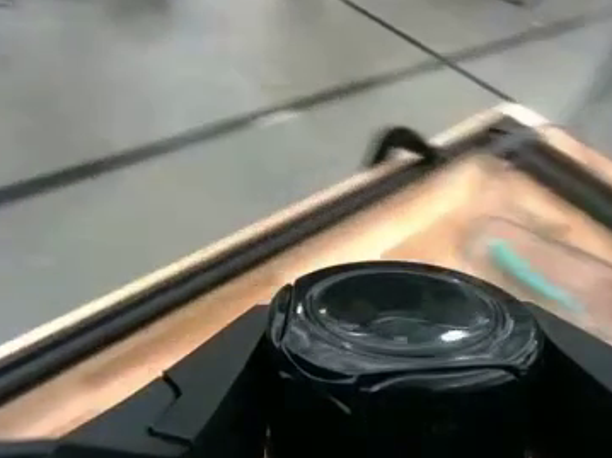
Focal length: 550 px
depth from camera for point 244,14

290.6 centimetres

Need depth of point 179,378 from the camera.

7.4 centimetres

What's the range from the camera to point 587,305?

53.2 centimetres

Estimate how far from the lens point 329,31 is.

299.7 centimetres

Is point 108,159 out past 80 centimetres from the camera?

Yes

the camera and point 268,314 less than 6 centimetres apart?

No

